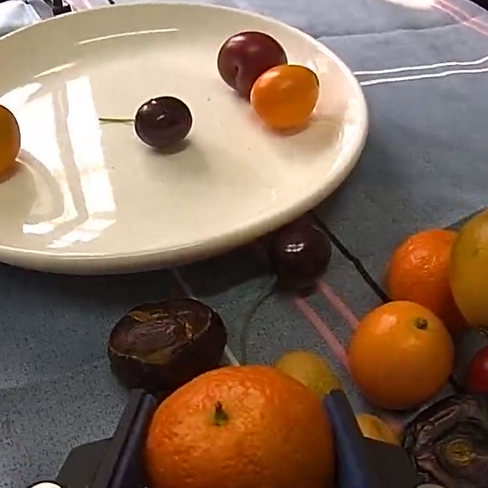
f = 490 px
> Should a centred tool travel away from or towards the left side of the frame to grab the dark brown round fruit seen at (165,343)?
Towards.
> If the photo were read like a map with north at the top, which of the dark cherry seen at (161,121) or the dark brown round fruit seen at (165,343) would be further north?
The dark cherry.
> Where would you grab the white plate seen at (90,200), its right or left side, to pull it in toward the middle of the image?
Right.
> In a nearest-first ordering of the dark brown round fruit seen at (165,343) and the dark cherry seen at (161,121) by distance from the camera, would placing the dark cherry seen at (161,121) second be wrong or correct?
Correct.
> The dark cherry seen at (161,121) never gets reached by a sideways scan starting at the image centre if the scan goes which way, right or left?
Right.
